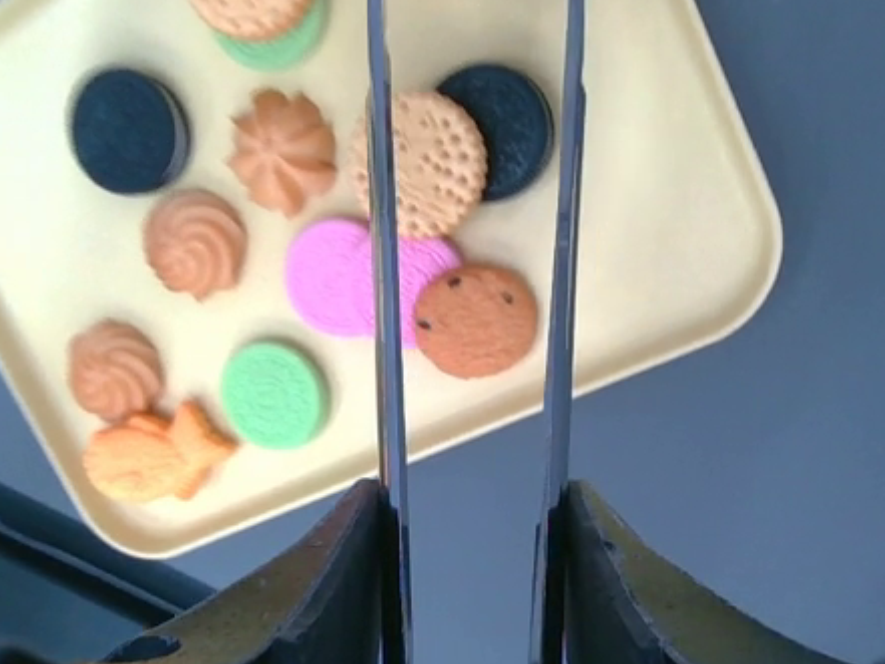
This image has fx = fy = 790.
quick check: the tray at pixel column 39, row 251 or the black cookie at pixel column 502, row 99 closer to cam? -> The black cookie.
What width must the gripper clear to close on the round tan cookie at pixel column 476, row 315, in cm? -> ~4.2 cm.
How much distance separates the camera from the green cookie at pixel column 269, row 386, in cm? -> ~30.6 cm.
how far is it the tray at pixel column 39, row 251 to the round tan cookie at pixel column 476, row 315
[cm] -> ~19.1 cm.
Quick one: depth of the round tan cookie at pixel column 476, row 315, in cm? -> ~27.5 cm.
